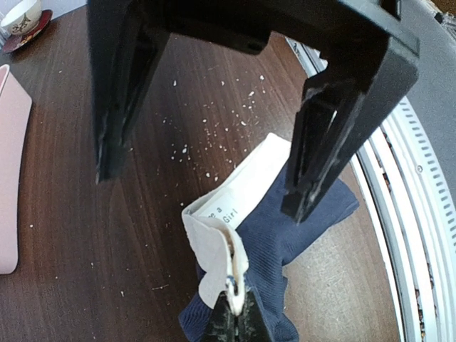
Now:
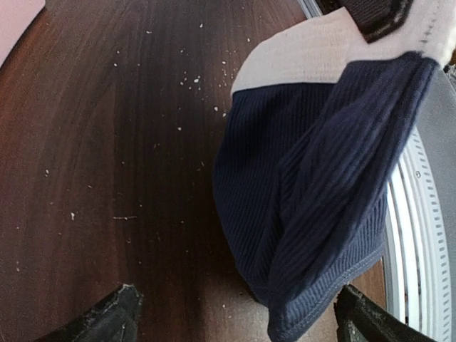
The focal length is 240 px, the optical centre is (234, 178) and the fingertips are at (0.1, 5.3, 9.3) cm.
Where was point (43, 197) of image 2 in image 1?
[96, 284]
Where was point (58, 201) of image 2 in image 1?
[108, 284]
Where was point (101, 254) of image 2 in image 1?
[151, 316]
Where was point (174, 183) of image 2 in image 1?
[189, 253]
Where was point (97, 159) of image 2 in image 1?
[126, 246]
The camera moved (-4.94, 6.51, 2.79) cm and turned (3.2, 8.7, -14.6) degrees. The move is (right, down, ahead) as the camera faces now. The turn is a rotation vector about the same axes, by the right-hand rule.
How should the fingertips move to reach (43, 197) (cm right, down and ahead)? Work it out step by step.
Match in image 1: (96, 284)
Lens distortion: too large to triangulate
Estimated depth: about 15.4 cm
Right of the camera: about -15.6 cm
Down from the camera: about 1.6 cm
From the fingertips = (right, down, depth) - fingertips = (-15.6, 1.6, 15.4) - (0.1, 5.3, 9.3) = (-15.7, -3.7, 6.1) cm
Would closing now pinch that exact spot? no
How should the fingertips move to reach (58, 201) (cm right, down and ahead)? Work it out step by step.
Match in image 1: (108, 284)
Lens distortion: too large to triangulate
Estimated depth: about 15.7 cm
Right of the camera: about -14.1 cm
Down from the camera: about 1.8 cm
From the fingertips = (right, down, depth) - fingertips = (-14.1, 1.8, 15.7) - (0.1, 5.3, 9.3) = (-14.2, -3.5, 6.4) cm
Would closing now pinch that exact spot? no
